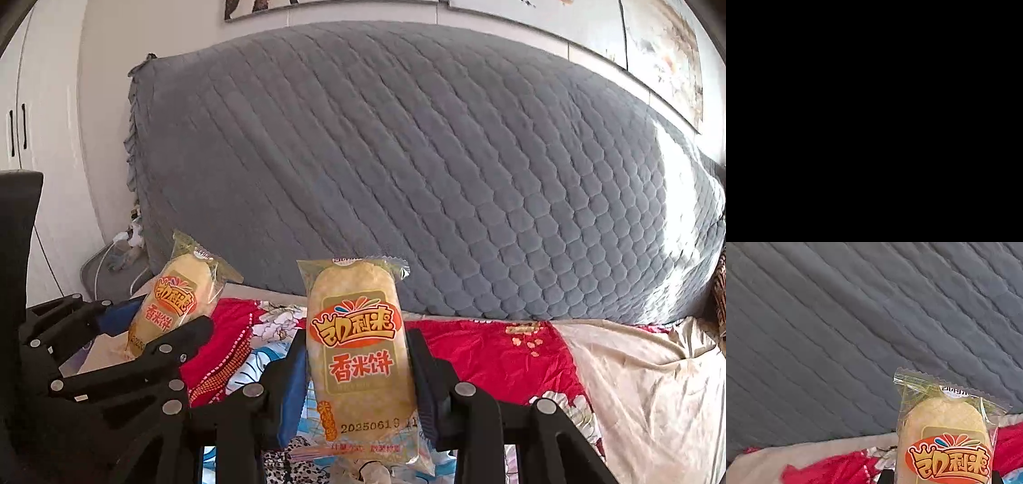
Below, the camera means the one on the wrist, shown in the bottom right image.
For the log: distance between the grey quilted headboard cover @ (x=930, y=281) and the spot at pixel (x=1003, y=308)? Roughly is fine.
14 centimeters
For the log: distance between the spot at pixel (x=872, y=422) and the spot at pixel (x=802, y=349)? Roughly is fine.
20 centimeters
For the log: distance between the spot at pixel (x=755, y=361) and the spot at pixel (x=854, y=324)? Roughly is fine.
23 centimeters
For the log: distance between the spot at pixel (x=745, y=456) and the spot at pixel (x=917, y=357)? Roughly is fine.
46 centimeters
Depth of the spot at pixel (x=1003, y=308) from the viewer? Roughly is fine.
45 centimeters
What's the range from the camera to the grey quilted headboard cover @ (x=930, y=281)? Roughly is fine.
45 centimeters
